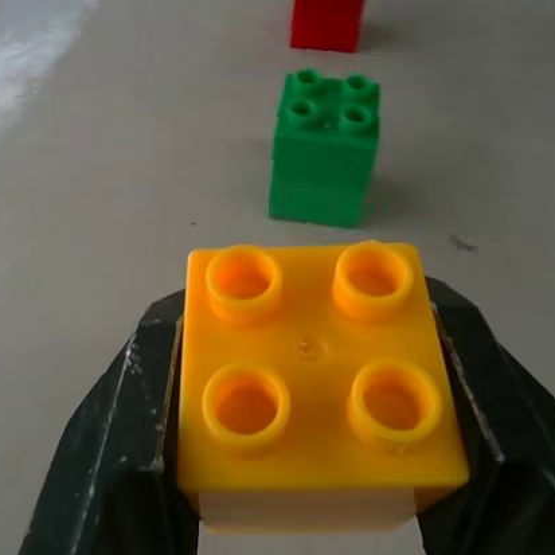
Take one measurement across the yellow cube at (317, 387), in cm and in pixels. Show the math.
Real size ≈ 3.4 cm
Opposite edges: (182, 391), (448, 384)
Size in the image = √((448 - 182)² + (391 - 384)²) = 266 px
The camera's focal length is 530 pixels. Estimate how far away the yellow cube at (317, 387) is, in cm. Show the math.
Depth = focal length · real size / size in the image = 530 · 3.4 / 266 = 6.8 cm
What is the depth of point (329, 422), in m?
0.065
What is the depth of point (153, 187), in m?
0.192
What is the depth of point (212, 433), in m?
0.062
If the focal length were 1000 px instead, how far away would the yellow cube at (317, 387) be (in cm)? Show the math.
Depth = focal length · real size / size in the image = 1000 · 3.4 / 266 = 12.8 cm
